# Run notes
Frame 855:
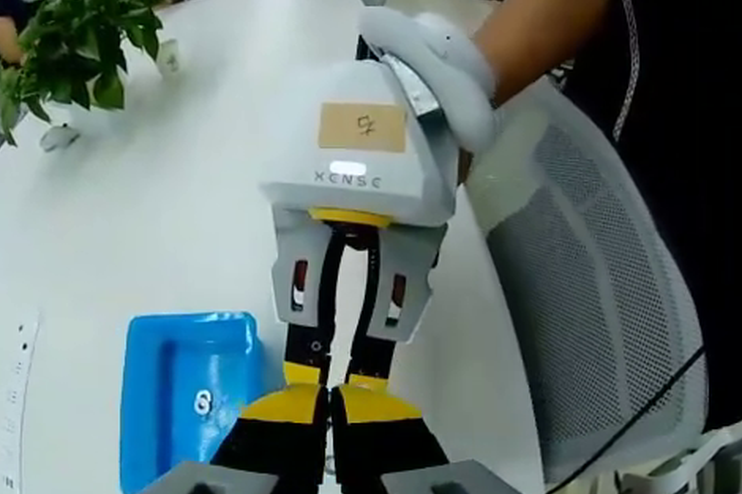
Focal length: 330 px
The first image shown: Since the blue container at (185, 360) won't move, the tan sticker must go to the left in the image to meet it.
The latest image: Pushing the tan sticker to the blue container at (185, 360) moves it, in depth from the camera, farther
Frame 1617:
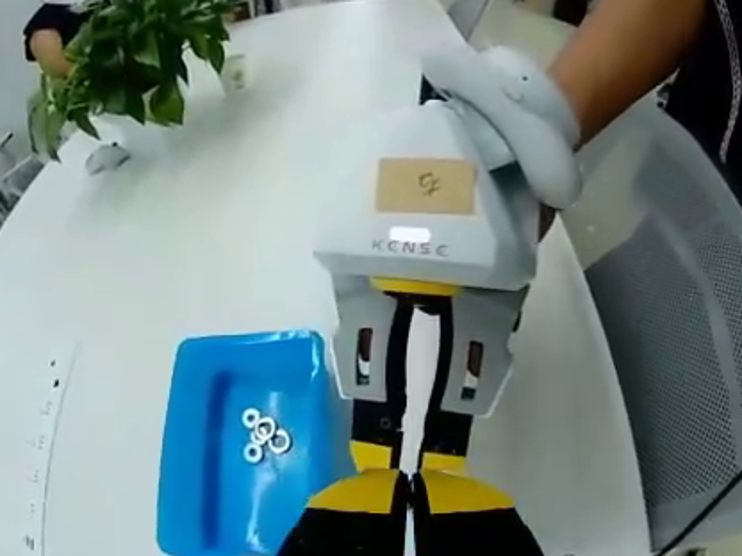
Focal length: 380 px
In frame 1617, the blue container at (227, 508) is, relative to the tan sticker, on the left.
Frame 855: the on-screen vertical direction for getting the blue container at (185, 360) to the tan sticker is up
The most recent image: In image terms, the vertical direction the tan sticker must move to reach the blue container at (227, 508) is down.
